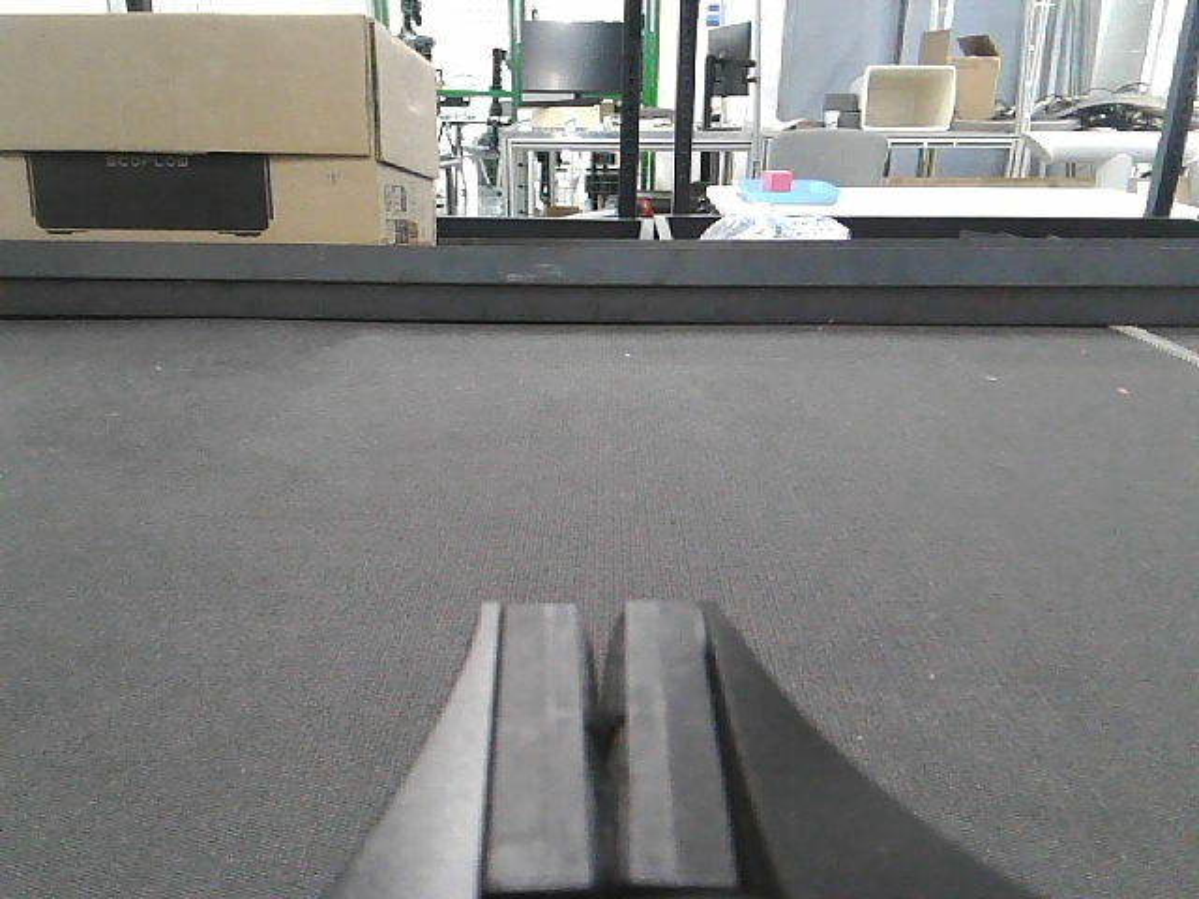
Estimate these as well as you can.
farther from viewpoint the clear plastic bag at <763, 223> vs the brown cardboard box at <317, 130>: the clear plastic bag
